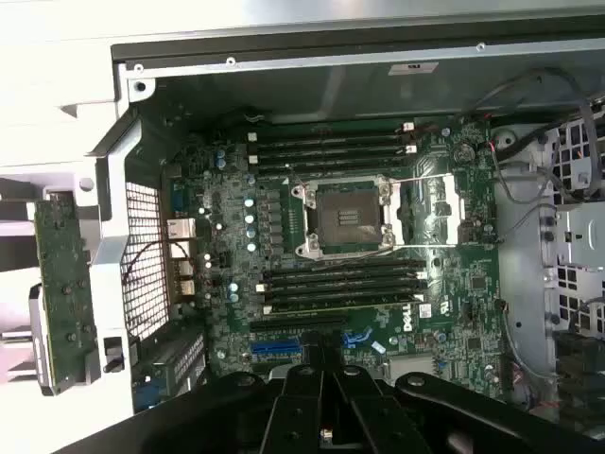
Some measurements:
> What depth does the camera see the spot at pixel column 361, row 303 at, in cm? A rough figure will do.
35 cm
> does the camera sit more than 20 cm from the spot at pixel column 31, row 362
Yes
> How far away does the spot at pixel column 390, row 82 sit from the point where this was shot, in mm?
268 mm
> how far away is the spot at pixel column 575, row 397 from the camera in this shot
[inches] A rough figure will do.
12 in
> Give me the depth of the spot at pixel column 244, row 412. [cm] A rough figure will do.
9 cm
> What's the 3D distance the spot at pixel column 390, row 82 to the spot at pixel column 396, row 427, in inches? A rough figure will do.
10 in
